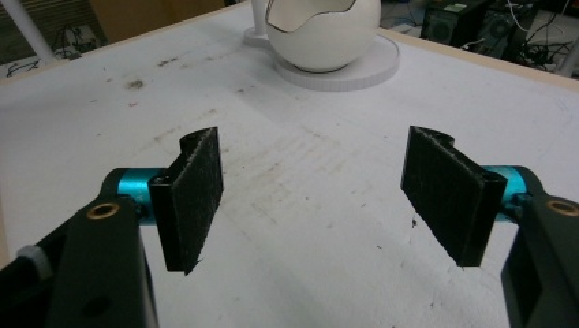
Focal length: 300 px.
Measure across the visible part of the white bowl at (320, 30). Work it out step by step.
Real size ≈ 11.9 cm
Opposite edges: (268, 36), (373, 36)
Size in the image = 373 - 268 = 105 px
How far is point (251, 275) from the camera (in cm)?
19.5
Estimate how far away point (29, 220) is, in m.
0.25
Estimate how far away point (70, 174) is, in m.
0.28
